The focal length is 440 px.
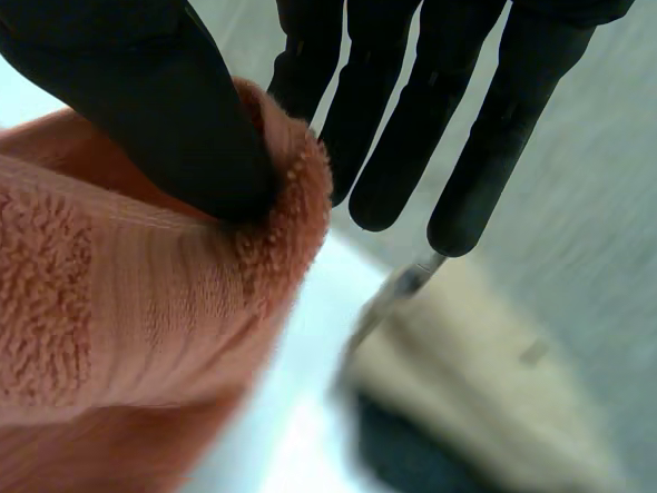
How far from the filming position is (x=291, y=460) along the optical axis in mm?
302

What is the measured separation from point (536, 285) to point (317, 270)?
360mm

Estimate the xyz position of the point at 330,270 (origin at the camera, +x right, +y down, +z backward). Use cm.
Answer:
(0.2, 3.4, -60.7)

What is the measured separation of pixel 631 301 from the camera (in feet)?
2.20

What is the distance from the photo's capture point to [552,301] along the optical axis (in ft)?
2.28

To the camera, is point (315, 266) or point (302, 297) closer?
point (302, 297)

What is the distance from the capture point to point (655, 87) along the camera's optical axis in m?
0.59

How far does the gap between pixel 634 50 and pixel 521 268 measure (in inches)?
13.02

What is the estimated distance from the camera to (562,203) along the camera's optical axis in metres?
0.65

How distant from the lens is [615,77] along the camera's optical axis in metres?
0.59

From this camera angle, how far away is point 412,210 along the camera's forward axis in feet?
2.30

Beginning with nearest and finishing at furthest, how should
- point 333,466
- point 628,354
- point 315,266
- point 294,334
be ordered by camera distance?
point 333,466
point 294,334
point 315,266
point 628,354

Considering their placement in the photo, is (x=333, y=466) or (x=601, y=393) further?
(x=601, y=393)

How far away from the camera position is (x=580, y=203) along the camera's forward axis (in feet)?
2.13

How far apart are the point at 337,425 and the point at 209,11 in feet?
2.08

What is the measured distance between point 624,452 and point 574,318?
0.26 metres

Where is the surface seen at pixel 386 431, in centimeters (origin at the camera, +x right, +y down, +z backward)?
(4.4, 13.9, -33.2)
